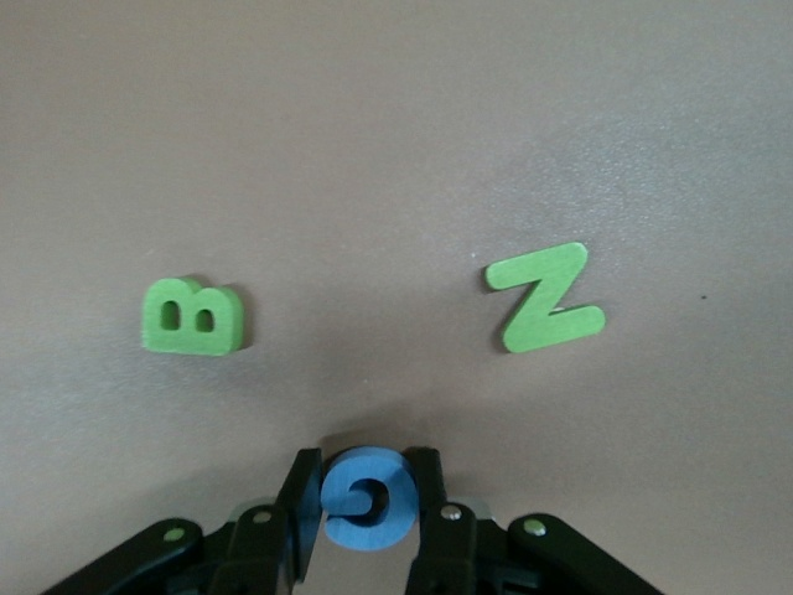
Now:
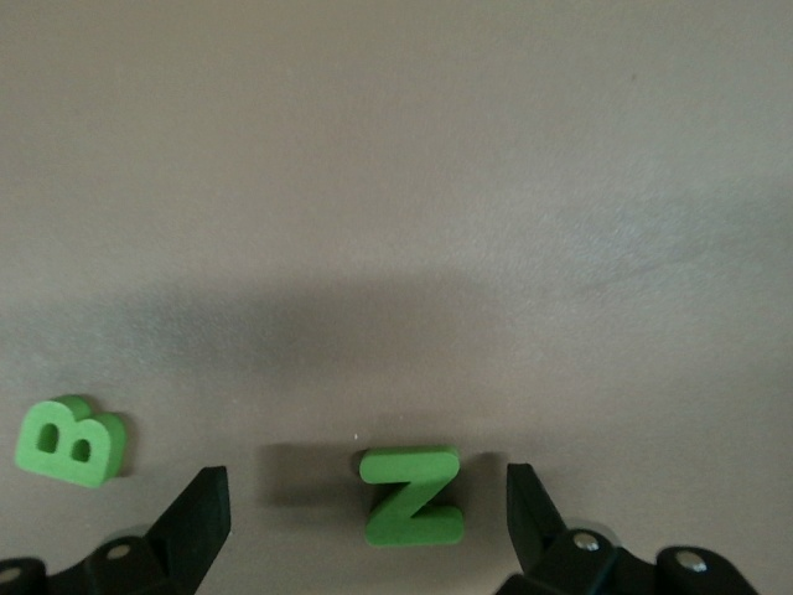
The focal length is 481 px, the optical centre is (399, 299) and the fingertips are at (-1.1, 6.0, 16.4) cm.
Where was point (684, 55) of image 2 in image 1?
out of view
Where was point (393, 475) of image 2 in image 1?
[522, 276]
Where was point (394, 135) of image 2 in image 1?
out of view
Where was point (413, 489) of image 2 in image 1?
[545, 285]
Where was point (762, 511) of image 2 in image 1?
out of view
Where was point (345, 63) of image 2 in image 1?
out of view
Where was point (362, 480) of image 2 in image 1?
[491, 289]
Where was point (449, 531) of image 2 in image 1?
[590, 320]
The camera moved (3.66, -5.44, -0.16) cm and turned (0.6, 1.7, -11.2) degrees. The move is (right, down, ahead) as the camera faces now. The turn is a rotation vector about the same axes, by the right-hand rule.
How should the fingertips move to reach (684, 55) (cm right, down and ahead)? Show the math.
Same point in image 1: out of view, so can't triangulate
Estimated depth: about 15.4 cm
Right of the camera = (x - centre x) * depth / focal length = (684 - 399) * 15.4 / 481 = 9.1 cm
Down from the camera = (y - centre y) * depth / focal length = (55 - 299) * 15.4 / 481 = -7.8 cm
From the fingertips = (right, down, depth) - fingertips = (9.1, -7.8, 15.4) - (-1.1, 6.0, 16.4) = (10.2, -13.8, -1.0) cm
If I closed now, would that point be between the fingertips? no
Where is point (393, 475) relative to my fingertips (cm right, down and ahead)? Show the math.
Same point in image 1: (522, 276)
Lens distortion: small
With the camera's turn undone = (522, 276) rotated by (-0.6, -1.7, 11.2) degrees = (509, 304)
Shift in y = 304 - 475 = -171 px
Pixels from centre = 304 - 299 = 5 px
Depth = (focal length * move down - pixels from centre * move ahead) / shift = (481 * (-5.44) - 5 * (-0.16)) / (-171) = (-2616.64 - (-0.8)) / (-171) = -2615.84 / (-171) = 15.3 cm
Right of the camera = (x - centre x) * depth / focal length = (393 - 399) * 15.3 / 481 = -0.2 cm
Down from the camera = (y - centre y) * depth / focal length = (475 - 299) * 15.3 / 481 = 5.6 cm
From the fingertips = (right, down, depth) - fingertips = (-0.2, 5.6, 15.3) - (-1.1, 6.0, 16.4) = (0.9, -0.4, -1.1) cm
If I closed now, would that point be between the fingertips? yes
